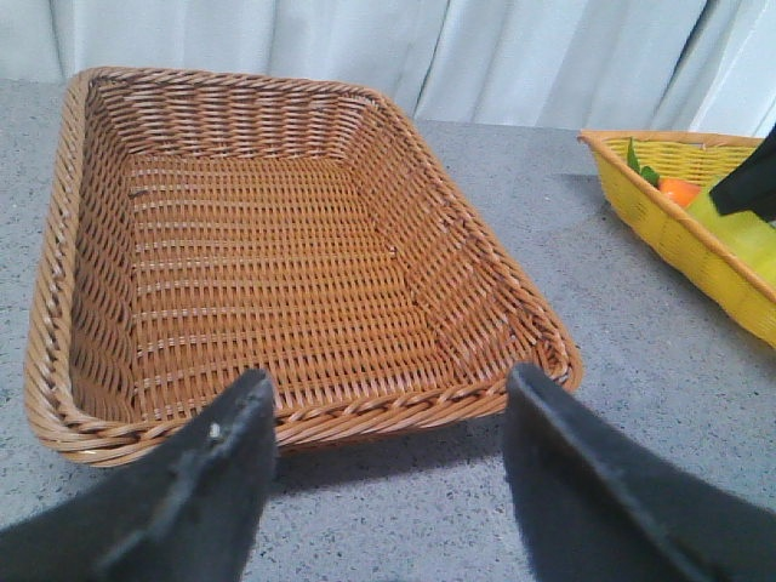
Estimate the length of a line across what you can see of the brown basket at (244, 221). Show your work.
Physical span ≈ 23.9 cm
Edge pixels: (39, 273), (489, 231)
Span in pixels = √((489 - 39)² + (273 - 231)²) = 452 px
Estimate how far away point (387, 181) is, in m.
0.45
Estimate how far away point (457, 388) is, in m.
0.26
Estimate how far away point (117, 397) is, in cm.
25.9
